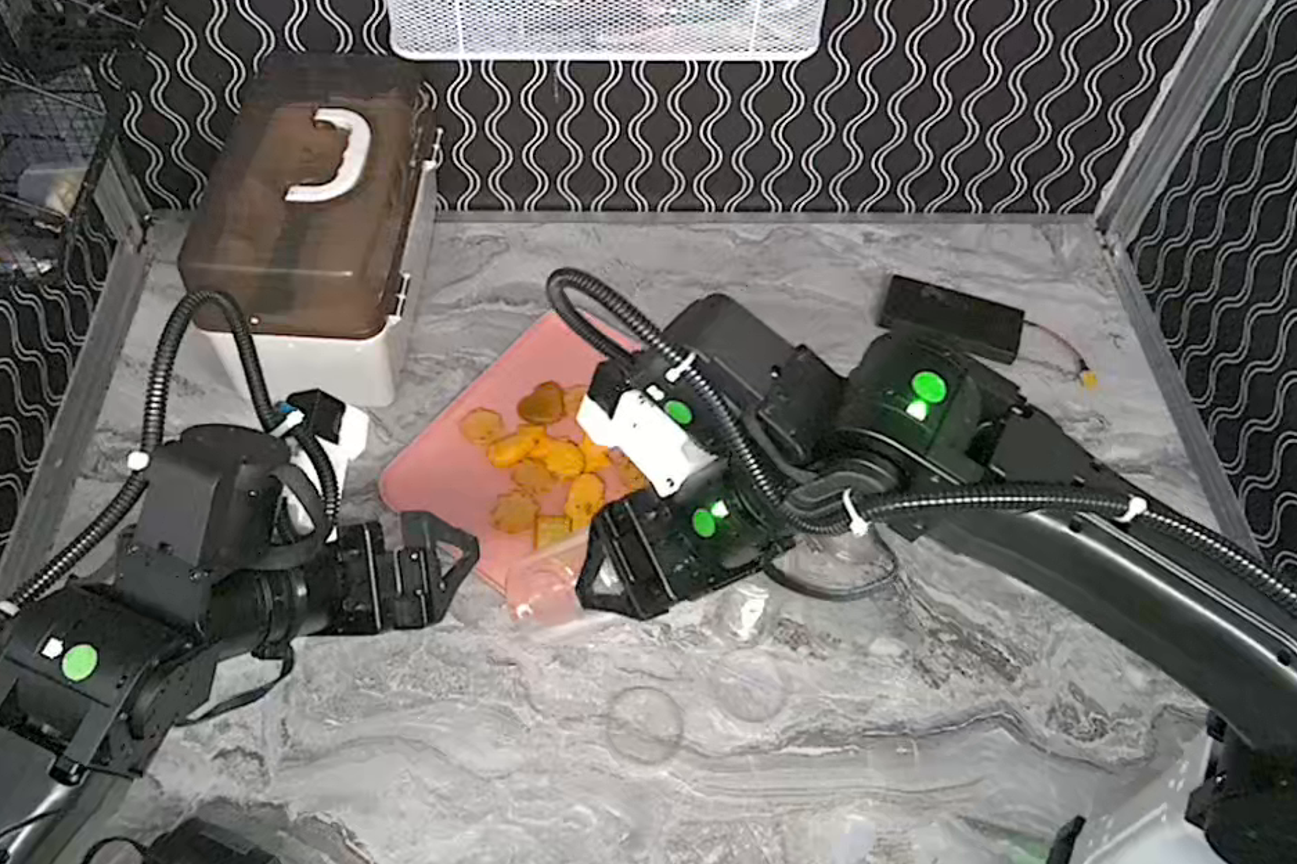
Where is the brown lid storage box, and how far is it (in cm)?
(307, 219), 108.7 cm
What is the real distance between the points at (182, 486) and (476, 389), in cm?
57.7
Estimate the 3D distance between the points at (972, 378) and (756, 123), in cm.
75.5
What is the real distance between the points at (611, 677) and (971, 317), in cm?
55.9
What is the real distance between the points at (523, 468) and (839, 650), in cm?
33.1
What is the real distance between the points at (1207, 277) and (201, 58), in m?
1.09
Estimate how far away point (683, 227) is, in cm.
123.2
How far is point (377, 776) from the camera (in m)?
0.84
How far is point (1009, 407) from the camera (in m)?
0.46
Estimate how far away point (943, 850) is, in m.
0.81
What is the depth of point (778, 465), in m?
0.47
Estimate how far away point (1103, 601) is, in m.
0.43
